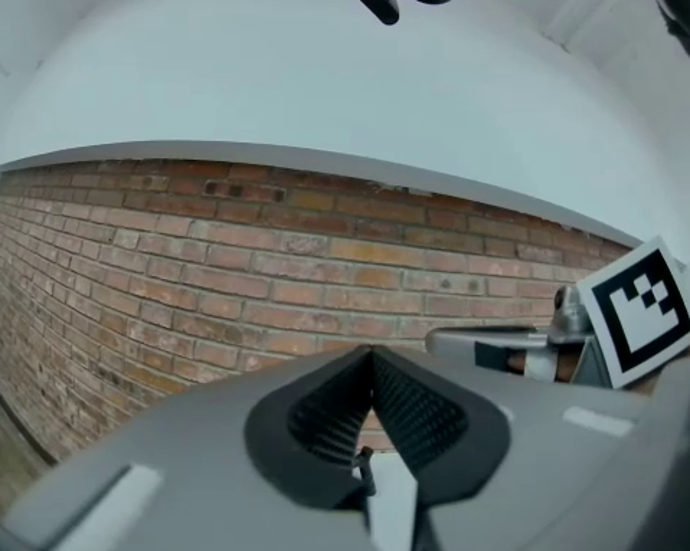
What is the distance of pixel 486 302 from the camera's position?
513mm

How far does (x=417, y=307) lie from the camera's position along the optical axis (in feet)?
1.661

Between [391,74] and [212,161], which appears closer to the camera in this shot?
[391,74]

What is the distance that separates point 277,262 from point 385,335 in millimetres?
301

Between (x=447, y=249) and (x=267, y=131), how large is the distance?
19.76 inches

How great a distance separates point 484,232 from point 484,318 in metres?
0.240

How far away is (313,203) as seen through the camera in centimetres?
51.3

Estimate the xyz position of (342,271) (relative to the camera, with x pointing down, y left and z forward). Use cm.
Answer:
(-1.0, 0.7, 50.5)

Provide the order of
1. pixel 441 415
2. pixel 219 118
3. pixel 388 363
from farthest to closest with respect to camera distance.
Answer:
pixel 219 118
pixel 388 363
pixel 441 415

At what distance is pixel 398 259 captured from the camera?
0.512m

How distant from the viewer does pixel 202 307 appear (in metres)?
0.487

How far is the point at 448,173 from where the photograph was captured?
38.6cm

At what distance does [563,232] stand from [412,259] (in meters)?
0.618

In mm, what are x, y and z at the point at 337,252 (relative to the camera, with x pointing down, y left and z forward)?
(-53, 17, 508)

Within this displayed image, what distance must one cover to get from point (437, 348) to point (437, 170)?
0.367m

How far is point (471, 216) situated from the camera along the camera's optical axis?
1.729ft

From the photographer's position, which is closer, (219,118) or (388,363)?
(388,363)

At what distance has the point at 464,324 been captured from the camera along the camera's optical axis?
1.662 ft

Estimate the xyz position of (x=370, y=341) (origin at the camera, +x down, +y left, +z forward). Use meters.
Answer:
(0.153, -0.057, 0.496)

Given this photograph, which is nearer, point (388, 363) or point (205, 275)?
point (388, 363)

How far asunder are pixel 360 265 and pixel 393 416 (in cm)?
42.5

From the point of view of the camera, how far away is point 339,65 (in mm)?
390

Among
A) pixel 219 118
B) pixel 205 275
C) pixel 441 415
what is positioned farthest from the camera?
pixel 205 275
